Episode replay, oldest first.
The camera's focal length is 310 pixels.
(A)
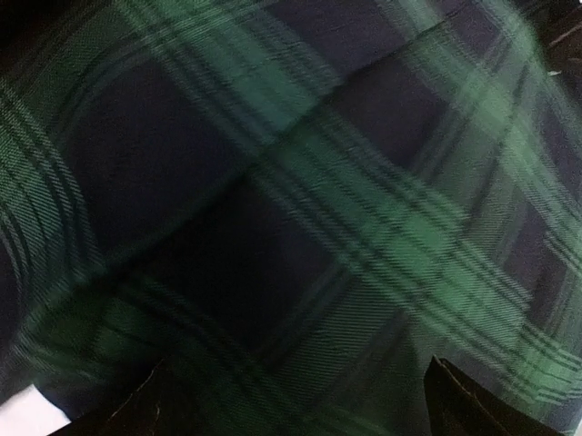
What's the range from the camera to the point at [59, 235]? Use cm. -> The camera is separated from the point at [59, 235] by 7.5cm.
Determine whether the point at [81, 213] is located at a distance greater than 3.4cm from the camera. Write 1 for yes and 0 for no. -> 1
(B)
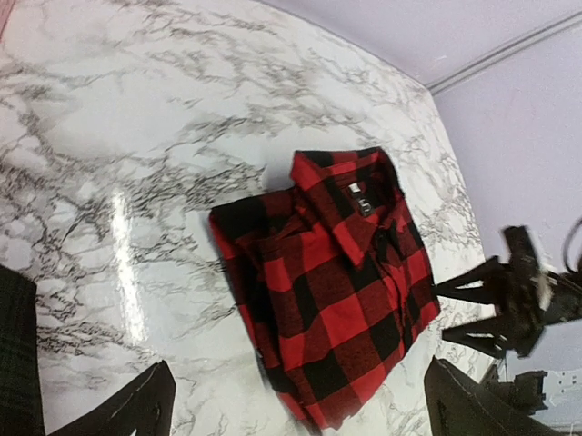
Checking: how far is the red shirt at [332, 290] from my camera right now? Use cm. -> The camera is separated from the red shirt at [332, 290] by 26.0cm.
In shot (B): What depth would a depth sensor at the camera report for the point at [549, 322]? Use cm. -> Looking through the camera, the point at [549, 322] is about 21.7cm away.
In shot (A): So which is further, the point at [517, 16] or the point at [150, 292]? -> Seen from the camera, of the point at [517, 16] and the point at [150, 292] the further one is the point at [517, 16].
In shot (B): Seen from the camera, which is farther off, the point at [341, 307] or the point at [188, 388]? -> Of the point at [341, 307] and the point at [188, 388], the more distant from the viewpoint is the point at [341, 307].
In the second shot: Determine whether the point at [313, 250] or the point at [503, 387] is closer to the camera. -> Between the point at [313, 250] and the point at [503, 387], the one closer to the camera is the point at [313, 250].
